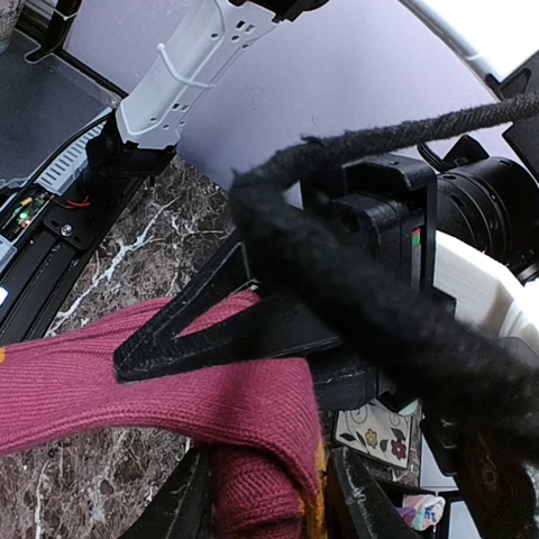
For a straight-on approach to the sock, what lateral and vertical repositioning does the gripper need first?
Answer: 6.6 centimeters to the left, then 2.0 centimeters up
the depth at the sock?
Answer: 8.5 centimeters
